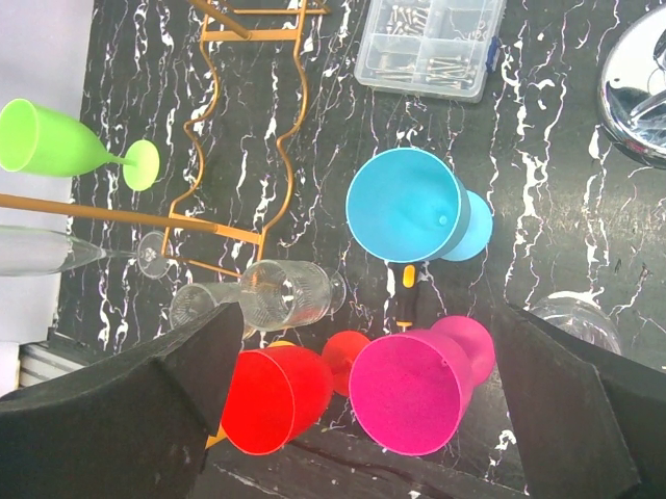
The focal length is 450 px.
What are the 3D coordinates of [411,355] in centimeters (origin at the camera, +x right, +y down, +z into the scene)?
(5.7, 7.7, 32.3)

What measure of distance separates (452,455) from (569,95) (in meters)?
0.38

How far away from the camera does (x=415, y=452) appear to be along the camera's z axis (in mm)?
303

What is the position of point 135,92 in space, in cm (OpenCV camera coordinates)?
(-29.3, -23.6, 70.1)

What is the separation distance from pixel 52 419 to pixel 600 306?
43.4 centimetres

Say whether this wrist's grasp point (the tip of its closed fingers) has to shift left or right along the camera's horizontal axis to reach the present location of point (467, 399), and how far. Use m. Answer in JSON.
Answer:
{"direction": "right", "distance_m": 0.087}

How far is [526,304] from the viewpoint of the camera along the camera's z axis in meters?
0.42

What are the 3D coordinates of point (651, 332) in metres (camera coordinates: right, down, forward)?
(0.281, 0.073, 0.371)

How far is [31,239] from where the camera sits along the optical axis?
0.51m

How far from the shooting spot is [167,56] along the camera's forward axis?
0.67 meters

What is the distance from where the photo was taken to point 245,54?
1.981 ft

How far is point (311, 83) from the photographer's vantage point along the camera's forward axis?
552mm

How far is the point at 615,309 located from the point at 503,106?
0.22 meters

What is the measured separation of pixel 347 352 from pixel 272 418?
0.13 meters

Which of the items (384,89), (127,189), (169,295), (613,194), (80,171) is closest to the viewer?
(613,194)

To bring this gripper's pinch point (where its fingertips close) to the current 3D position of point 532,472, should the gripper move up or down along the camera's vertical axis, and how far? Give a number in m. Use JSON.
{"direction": "down", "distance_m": 0.037}

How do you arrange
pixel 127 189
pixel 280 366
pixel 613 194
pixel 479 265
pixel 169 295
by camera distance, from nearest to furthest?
pixel 280 366 → pixel 613 194 → pixel 479 265 → pixel 169 295 → pixel 127 189

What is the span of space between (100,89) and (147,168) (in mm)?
177

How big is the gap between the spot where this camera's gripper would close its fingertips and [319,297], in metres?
0.30

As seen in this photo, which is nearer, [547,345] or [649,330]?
[547,345]

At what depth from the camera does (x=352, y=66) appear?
0.53m

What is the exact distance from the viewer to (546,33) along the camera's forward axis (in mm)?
424

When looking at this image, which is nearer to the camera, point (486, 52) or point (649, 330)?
point (649, 330)

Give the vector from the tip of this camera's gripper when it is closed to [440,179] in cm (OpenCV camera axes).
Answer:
(7.8, -7.3, 19.4)

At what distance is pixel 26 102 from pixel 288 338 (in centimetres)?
40.0

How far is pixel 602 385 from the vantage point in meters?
0.07

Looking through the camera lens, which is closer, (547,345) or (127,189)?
(547,345)
